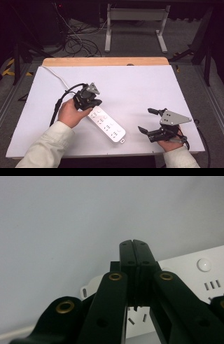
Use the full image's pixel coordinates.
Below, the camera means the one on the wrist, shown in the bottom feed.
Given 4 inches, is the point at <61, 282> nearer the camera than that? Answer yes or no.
No.
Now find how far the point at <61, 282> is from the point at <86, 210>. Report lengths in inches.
About 4 inches.
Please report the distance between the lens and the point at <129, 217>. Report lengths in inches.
About 9 inches.
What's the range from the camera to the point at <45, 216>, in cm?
About 24 centimetres.
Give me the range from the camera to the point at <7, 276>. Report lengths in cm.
About 21 centimetres.
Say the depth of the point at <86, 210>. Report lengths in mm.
About 234 millimetres.
